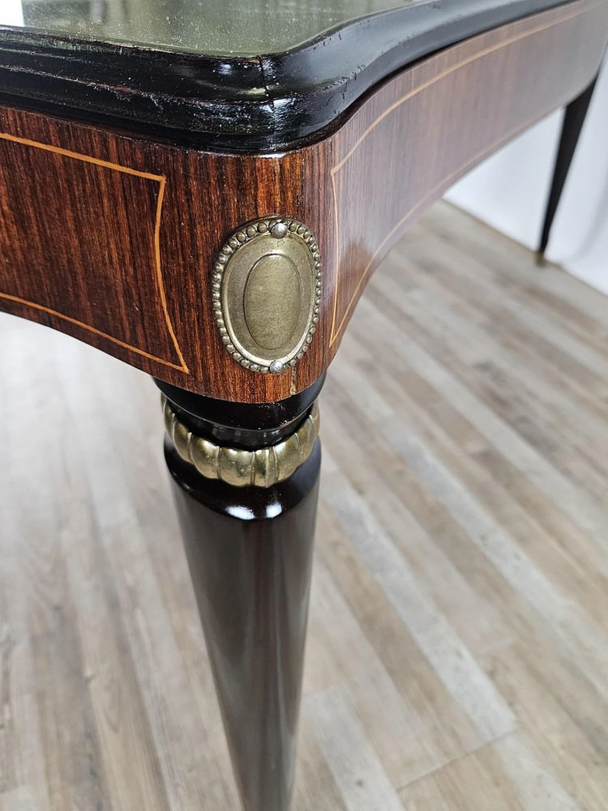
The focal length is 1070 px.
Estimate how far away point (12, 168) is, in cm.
57.0
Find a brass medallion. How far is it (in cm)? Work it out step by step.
Position in the image: (268, 293)
Edge pixels: (262, 370), (274, 216)
Apparent size = √((274 − 262)² + (370 − 216)²) = 154 px
True size ≈ 7.6 cm
Depth = focal length × true size ÷ apparent size = 1070 × 7.6 ÷ 154 = 52.8 cm
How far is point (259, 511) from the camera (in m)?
0.624
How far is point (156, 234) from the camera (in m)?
0.530
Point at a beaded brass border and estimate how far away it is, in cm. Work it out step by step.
Position in the image: (218, 277)
Edge pixels: (260, 371), (275, 214)
Apparent size = √((275 − 260)² + (371 − 214)²) = 158 px
True size ≈ 7.7 cm
Depth = focal length × true size ÷ apparent size = 1070 × 7.7 ÷ 158 = 52.1 cm
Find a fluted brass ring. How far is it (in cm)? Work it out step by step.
Position in the image: (244, 461)
Edge pixels: (176, 449), (309, 456)
Apparent size = √((309 − 176)² + (456 − 449)²) = 133 px
True size ≈ 7.6 cm
Depth = focal length × true size ÷ apparent size = 1070 × 7.6 ÷ 133 = 61.1 cm
